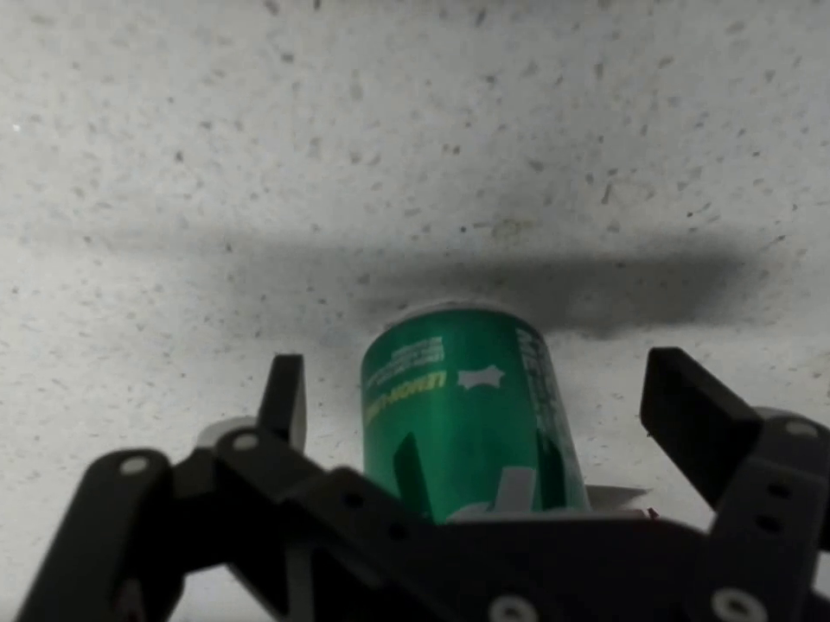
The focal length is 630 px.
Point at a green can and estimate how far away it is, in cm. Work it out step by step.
Location: (466, 389)
Opposite edges: (360, 420), (563, 405)
Span in the image = √((563 − 360)² + (420 − 405)²) = 204 px
True span ≈ 5.4 cm
Distance from the camera = focal length × true span / span in the image = 630 × 5.4 / 204 = 16.7 cm
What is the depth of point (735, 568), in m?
0.074
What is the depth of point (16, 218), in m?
0.152
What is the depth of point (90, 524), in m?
0.092
